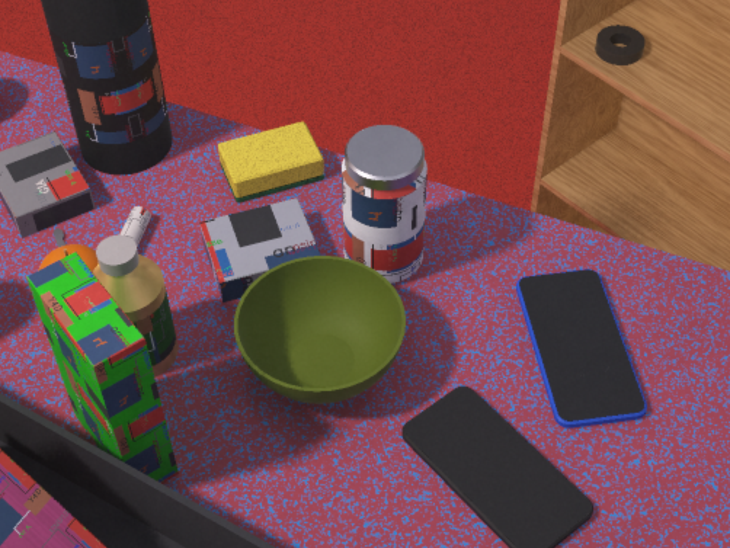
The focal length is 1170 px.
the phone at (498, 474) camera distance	88.0 cm
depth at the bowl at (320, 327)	97.5 cm
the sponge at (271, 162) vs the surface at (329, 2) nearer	the sponge at (271, 162)
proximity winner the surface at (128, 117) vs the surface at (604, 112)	the surface at (128, 117)
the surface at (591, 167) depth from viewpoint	198.5 cm
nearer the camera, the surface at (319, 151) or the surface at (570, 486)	the surface at (570, 486)
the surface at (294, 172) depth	107.1 cm
